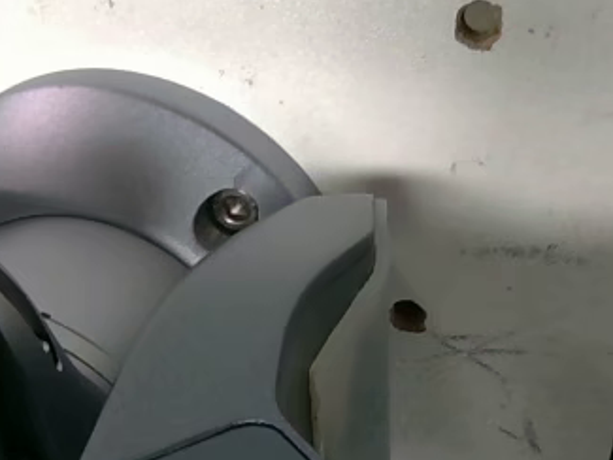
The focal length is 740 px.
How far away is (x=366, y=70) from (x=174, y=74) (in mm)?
38

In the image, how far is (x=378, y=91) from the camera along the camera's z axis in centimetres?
14.1

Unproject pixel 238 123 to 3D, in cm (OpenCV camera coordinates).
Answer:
(-1.3, -2.0, 14.7)

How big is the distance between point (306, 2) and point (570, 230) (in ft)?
0.220

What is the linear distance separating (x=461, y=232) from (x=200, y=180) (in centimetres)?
5.3

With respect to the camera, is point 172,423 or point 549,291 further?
point 549,291

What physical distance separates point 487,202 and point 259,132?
0.155 feet

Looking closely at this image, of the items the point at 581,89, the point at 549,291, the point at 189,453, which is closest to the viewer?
the point at 189,453

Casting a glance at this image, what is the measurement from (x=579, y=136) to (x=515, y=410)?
6.9 cm

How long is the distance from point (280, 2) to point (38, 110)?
4.9 cm

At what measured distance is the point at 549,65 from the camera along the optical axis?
131 mm

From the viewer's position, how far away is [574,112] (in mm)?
134

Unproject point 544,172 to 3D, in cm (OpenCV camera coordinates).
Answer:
(4.6, -1.1, 14.1)

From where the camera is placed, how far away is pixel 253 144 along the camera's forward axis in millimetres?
144

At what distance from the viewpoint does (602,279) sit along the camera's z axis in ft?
0.486

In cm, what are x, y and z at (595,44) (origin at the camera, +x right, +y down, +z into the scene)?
(5.0, -3.2, 12.8)

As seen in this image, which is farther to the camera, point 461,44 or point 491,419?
point 491,419

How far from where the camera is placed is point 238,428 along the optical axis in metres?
0.073

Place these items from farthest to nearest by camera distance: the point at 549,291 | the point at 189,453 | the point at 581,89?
1. the point at 549,291
2. the point at 581,89
3. the point at 189,453

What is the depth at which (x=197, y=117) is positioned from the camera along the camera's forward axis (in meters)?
0.142

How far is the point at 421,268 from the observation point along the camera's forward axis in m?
0.157

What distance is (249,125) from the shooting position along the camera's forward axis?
0.148 m

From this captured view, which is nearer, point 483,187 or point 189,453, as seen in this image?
point 189,453
